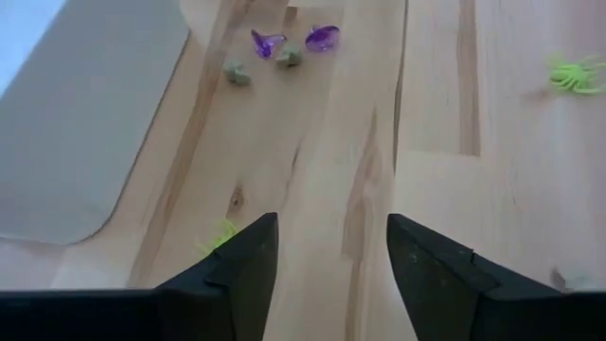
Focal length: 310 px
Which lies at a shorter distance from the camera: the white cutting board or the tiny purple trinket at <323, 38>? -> white cutting board
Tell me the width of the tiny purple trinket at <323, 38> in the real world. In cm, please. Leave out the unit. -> 2.1
